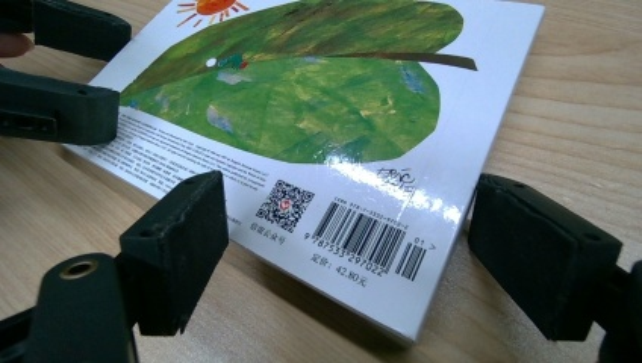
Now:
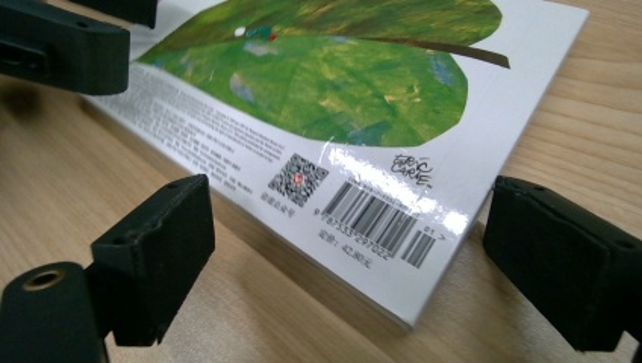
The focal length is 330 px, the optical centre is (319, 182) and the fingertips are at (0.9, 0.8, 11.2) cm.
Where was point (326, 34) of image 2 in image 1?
[296, 55]
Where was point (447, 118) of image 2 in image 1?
[423, 127]
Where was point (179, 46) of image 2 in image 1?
[153, 83]
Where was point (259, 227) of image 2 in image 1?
[252, 257]
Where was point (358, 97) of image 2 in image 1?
[334, 115]
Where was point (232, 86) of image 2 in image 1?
[209, 118]
